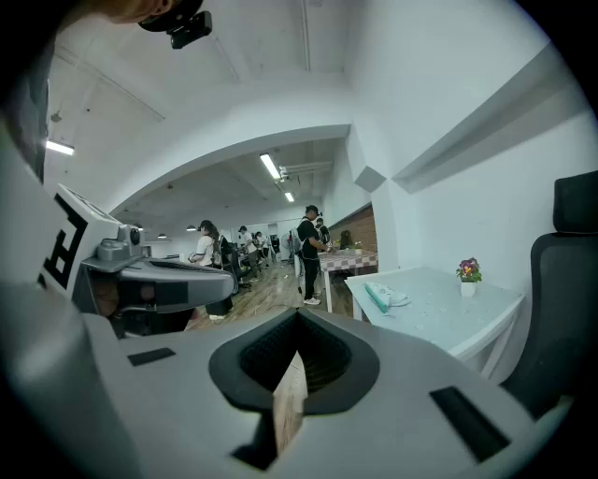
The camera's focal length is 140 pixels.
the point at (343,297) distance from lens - 2.303 m
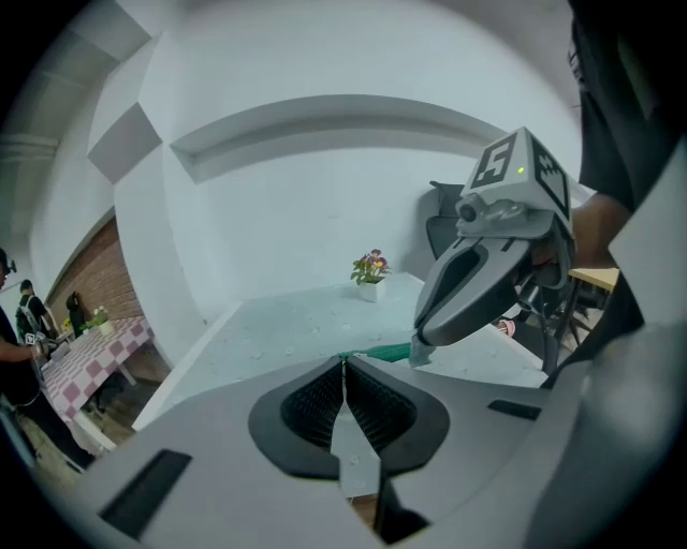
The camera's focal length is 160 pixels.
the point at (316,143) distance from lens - 0.559 m
